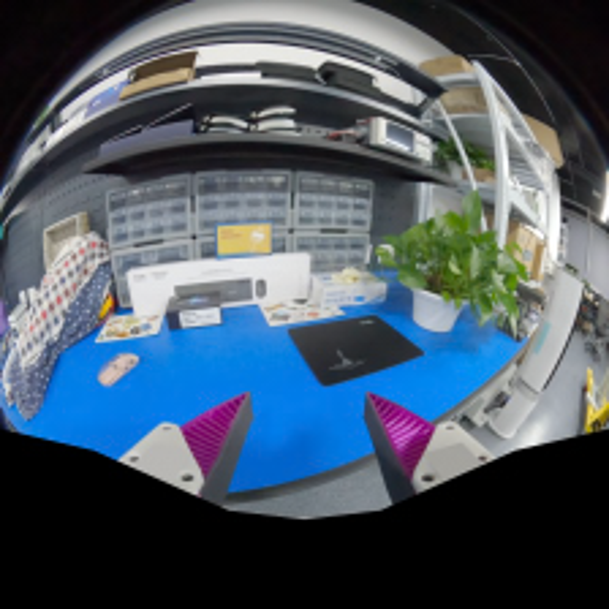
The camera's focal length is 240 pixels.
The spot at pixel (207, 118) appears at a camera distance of 44.2 centimetres.
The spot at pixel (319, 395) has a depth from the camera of 37.4 centimetres.
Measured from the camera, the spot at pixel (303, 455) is 26.7 centimetres away.
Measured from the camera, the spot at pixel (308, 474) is 23.9 centimetres away.
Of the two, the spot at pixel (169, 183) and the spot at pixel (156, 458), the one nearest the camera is the spot at pixel (156, 458).
